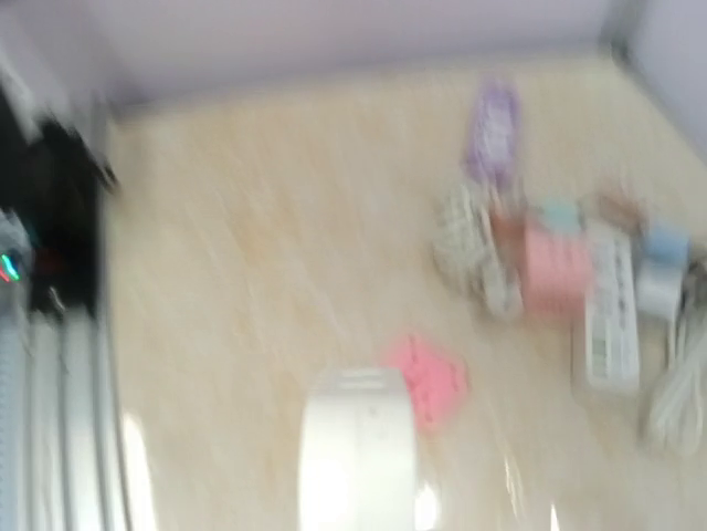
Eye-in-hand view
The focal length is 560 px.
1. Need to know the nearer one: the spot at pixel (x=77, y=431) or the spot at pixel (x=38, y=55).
The spot at pixel (x=77, y=431) is closest.
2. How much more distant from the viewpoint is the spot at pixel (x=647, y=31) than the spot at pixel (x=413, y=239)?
7.2 inches farther.
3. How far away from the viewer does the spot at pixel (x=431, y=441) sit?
Maybe 16.9 inches.
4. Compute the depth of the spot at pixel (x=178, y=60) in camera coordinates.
Looks like 25.4 inches.
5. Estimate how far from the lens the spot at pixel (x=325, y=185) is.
It's 23.3 inches away.
